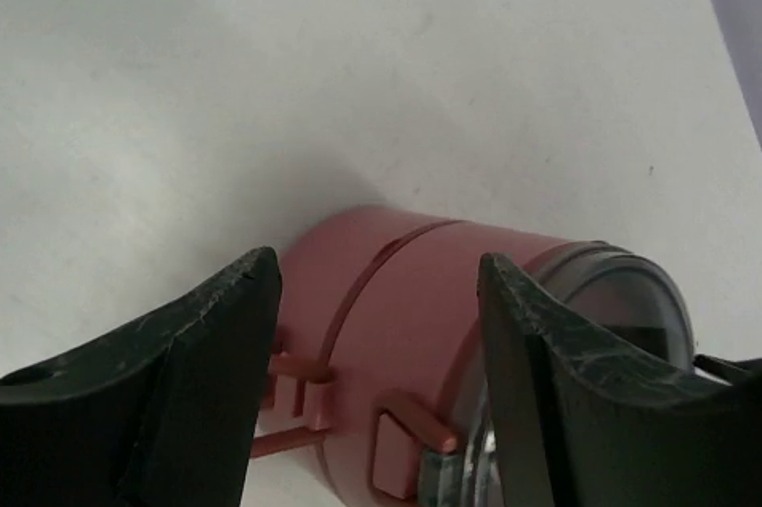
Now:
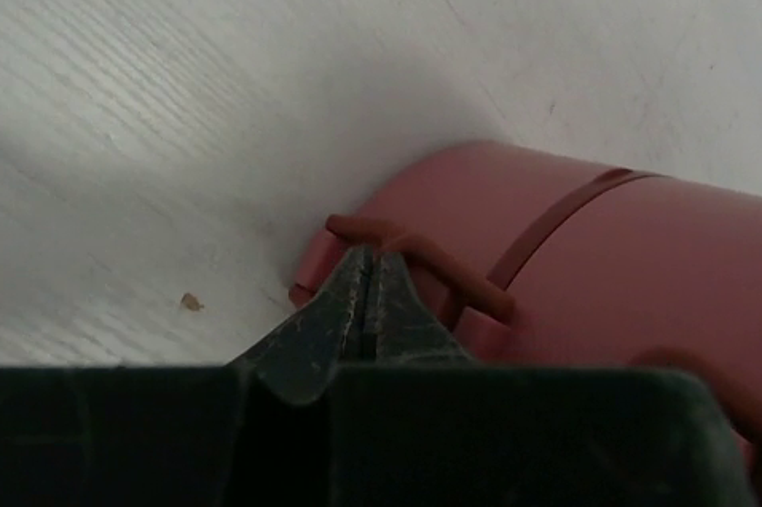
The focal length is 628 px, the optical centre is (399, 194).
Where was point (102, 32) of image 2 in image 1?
[118, 151]
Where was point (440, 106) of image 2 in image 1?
[334, 191]
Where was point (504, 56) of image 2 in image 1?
[380, 157]
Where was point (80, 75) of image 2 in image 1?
[104, 175]
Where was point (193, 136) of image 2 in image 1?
[169, 211]
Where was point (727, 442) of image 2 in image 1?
on the gripper
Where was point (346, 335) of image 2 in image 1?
on the gripper
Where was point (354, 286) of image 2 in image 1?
on the gripper
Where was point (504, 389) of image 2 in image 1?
on the gripper
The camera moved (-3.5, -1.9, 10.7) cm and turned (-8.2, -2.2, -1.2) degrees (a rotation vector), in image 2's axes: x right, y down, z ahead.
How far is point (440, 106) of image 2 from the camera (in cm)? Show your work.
In image 1: (334, 191)
Lens distortion: small
Corrected for the turn = (334, 191) rotated by (8.2, 2.2, 1.2) degrees = (359, 99)
Parallax in x = 359 - 440 = -81 px
Pixels from centre = 359 - 399 = -40 px
Depth = (focal length * move right - pixels from centre * move ahead) / parallax = (628 * (-3.5) - (-40) * 10.7) / (-81) = (-2198 - (-428)) / (-81) = -1770 / (-81) = 21.9 cm
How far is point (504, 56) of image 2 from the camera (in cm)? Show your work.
In image 1: (380, 157)
Lens distortion: small
Corrected for the turn = (380, 157) rotated by (8.2, 2.2, 1.2) degrees = (406, 65)
Parallax in x = 406 - 504 = -98 px
Pixels from centre = 406 - 399 = 7 px
Depth = (focal length * move right - pixels from centre * move ahead) / parallax = (628 * (-3.5) - 7 * 10.7) / (-98) = (-2198 - 74.9) / (-98) = -2272.9 / (-98) = 23.2 cm
